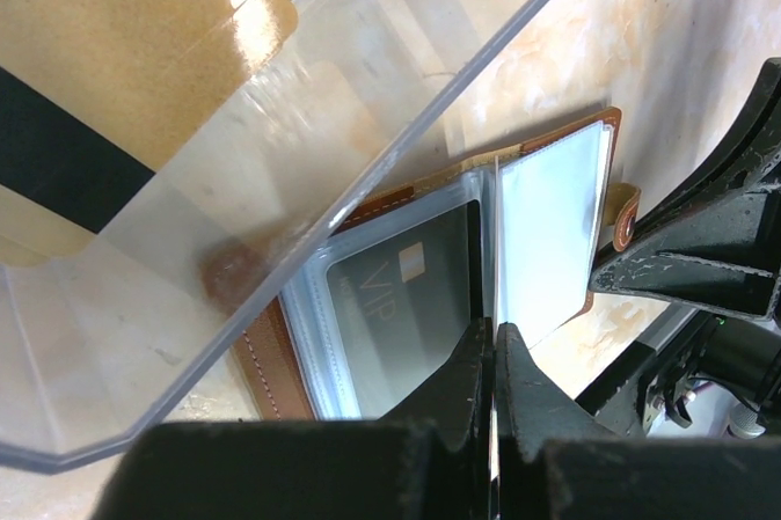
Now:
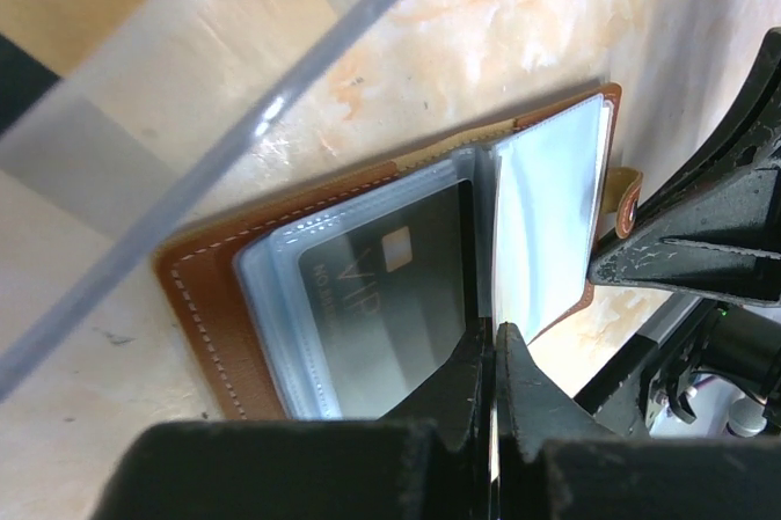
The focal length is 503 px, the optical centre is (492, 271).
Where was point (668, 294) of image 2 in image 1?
[664, 305]
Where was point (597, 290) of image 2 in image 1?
[596, 298]
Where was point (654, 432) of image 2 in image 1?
[652, 433]
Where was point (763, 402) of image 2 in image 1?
[756, 409]
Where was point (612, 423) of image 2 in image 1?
[611, 424]
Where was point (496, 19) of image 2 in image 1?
[501, 71]
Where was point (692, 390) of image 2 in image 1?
[691, 395]
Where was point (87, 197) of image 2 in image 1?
[156, 244]
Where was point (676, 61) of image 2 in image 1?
[672, 92]
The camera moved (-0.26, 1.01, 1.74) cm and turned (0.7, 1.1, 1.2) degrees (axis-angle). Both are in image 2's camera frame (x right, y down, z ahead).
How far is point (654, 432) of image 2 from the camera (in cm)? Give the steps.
Same point in image 1: (652, 433)
Lens distortion: small
With the camera's turn undone = (652, 433) rotated by (-0.7, -1.1, -1.2) degrees = (645, 436)
Parallax in x = 645 − 654 = -9 px, too small to triangulate
Estimated depth ≈ 42.2 cm
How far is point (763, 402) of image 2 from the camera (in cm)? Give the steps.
Same point in image 1: (756, 409)
Lens distortion: small
With the camera's turn undone = (756, 409) rotated by (-0.7, -1.1, -1.2) degrees = (748, 409)
Parallax in x = 748 − 763 = -15 px
Pixels from centre = 748 − 492 = 256 px
Depth = (focal length × move right − pixels from centre × move ahead) / parallax = (503 × (-0.26) − 256 × 1.74) / (-15) = (-130.78 − 445.44) / (-15) = -576.22 / (-15) = 38.4 cm
